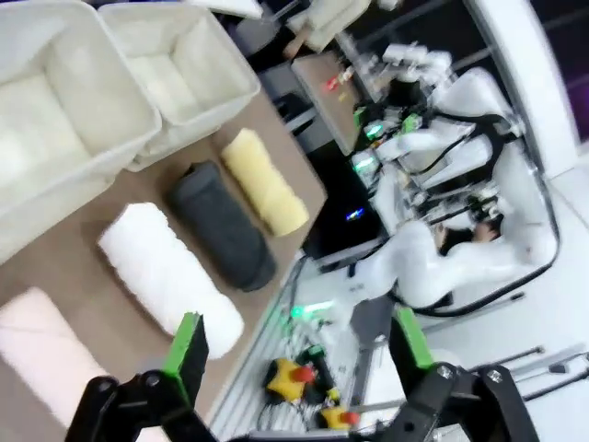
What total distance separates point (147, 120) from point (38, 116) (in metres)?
0.166

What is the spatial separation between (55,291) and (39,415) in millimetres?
138

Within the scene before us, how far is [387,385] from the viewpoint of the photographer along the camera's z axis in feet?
3.655

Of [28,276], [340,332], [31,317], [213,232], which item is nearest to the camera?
[31,317]

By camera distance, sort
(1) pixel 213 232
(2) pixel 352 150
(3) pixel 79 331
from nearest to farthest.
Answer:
1. (3) pixel 79 331
2. (1) pixel 213 232
3. (2) pixel 352 150

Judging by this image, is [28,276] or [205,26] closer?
[28,276]

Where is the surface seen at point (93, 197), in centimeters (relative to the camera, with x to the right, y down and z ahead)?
(-25.4, -3.6, 37.0)

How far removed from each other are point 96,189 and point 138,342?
0.645 ft

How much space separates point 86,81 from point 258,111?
534 millimetres

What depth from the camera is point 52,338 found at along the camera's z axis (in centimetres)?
22.1

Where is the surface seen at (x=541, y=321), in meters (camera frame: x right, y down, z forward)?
(1.932, 0.746, 2.021)

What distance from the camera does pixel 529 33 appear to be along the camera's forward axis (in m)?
2.612

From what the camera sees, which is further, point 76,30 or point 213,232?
point 213,232

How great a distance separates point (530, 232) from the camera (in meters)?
0.610

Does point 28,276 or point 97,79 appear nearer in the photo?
point 28,276

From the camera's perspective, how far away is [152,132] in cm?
32.4

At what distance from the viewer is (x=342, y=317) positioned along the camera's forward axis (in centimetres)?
92.1

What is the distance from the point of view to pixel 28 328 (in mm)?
205

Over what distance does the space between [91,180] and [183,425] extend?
1.093 ft

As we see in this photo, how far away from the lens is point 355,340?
1.135 meters

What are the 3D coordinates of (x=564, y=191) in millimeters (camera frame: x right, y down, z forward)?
(3129, -405, 2940)

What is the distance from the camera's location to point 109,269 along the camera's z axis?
362 mm

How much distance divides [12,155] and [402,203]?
7.963 feet
